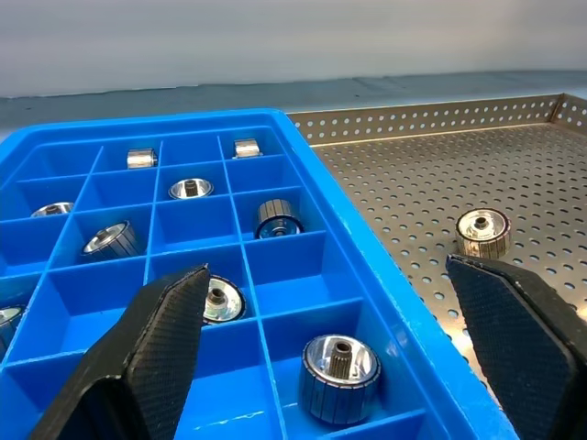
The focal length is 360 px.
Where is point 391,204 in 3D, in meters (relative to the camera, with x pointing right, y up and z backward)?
(0.089, 0.016, -0.331)

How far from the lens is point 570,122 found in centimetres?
49.4

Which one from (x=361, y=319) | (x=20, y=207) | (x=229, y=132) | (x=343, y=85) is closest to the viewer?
(x=361, y=319)

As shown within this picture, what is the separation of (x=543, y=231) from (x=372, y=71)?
0.544m

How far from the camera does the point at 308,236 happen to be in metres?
0.230

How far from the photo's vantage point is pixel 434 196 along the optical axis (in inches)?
13.50

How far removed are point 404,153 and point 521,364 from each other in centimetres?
38.0

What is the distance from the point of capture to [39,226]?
0.237 m

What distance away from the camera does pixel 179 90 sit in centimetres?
62.7

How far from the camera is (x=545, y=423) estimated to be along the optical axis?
0.213ft

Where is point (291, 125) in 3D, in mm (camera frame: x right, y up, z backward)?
(-2, 90, -337)

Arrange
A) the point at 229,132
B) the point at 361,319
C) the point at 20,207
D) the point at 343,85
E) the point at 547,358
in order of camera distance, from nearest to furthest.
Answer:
the point at 547,358 → the point at 361,319 → the point at 20,207 → the point at 229,132 → the point at 343,85

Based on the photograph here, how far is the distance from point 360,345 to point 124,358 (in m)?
0.136

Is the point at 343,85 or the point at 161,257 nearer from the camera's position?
the point at 161,257

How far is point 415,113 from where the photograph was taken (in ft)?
1.553

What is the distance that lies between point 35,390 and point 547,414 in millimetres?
186

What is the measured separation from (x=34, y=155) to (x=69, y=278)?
0.547 ft

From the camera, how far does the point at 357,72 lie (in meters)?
0.732

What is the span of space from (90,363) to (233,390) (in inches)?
5.13

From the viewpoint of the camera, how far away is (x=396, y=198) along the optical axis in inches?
13.44

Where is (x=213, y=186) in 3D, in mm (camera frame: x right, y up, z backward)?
(-66, 29, -298)

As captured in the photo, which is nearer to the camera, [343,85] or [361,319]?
[361,319]

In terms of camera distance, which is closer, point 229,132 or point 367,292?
point 367,292
